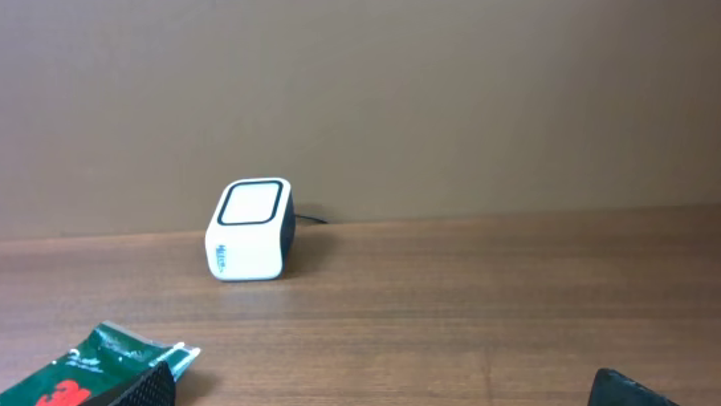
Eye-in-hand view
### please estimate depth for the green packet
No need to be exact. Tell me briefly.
The scene depth at the green packet is 37 cm.

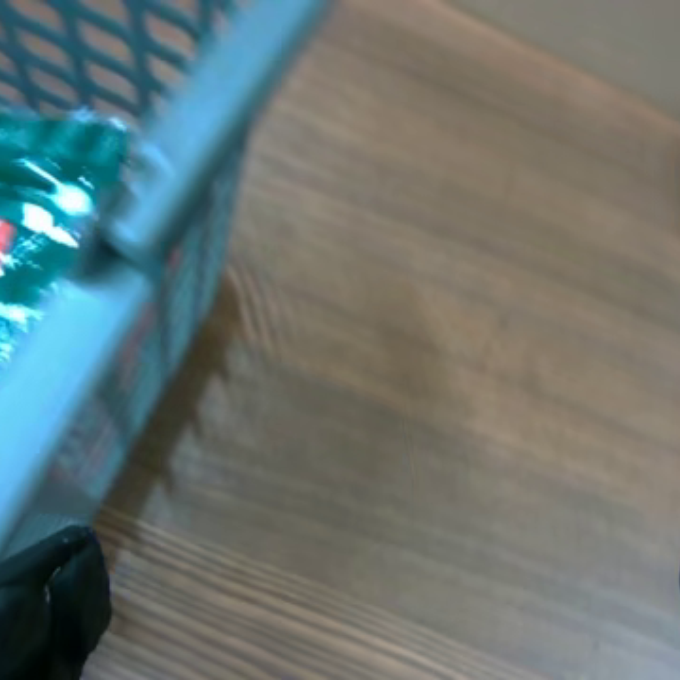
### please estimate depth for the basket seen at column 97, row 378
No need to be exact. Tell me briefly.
The scene depth at the basket is 11 cm.

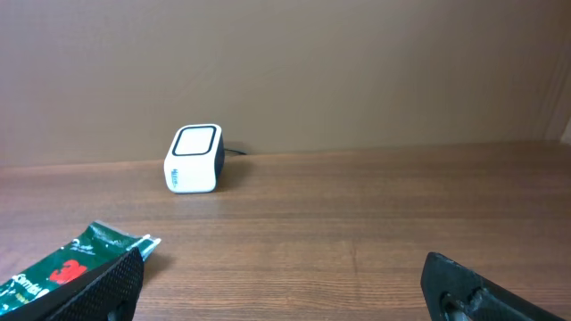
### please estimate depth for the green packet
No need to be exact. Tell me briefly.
The scene depth at the green packet is 37 cm.

